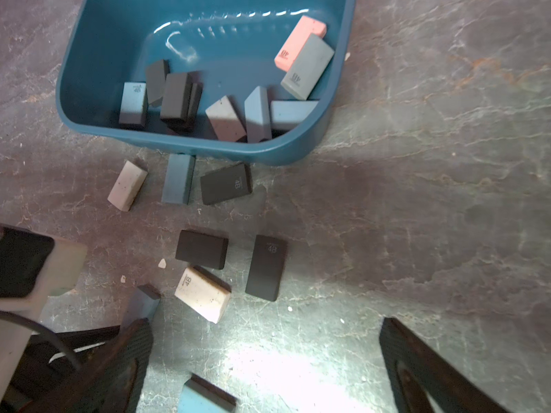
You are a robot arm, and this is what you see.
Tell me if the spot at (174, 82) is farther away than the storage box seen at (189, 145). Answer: yes
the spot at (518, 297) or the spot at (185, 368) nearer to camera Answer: the spot at (518, 297)
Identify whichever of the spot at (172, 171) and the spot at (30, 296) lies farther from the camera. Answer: the spot at (172, 171)
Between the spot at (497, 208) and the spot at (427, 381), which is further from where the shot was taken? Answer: the spot at (497, 208)
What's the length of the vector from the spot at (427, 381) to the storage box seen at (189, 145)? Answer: 6 inches
